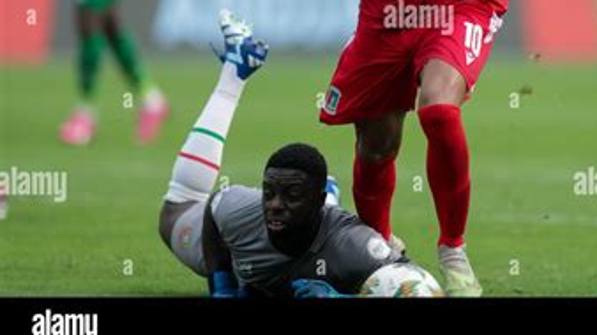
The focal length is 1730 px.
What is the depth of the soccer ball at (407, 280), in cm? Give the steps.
Opposite edges: (360, 289), (442, 289)
Physical size ≈ 35.1 cm
Size in the image = 442 - 360 = 82 px
Depth = focal length * physical size / size in the image = 1730 * 35.1 / 82 = 740.5 cm
